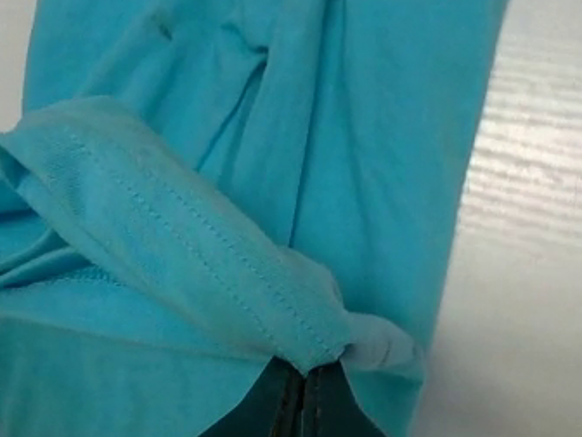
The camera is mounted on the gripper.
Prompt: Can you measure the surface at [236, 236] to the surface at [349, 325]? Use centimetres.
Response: Approximately 2.8cm.

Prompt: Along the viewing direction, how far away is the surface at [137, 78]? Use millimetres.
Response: Approximately 271mm.

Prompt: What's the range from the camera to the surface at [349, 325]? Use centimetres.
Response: Approximately 13.4cm.

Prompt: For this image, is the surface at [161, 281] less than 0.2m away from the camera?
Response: Yes.

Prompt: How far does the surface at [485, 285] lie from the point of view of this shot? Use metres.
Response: Approximately 0.248m.

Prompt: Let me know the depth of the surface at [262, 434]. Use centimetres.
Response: Approximately 9.1cm.

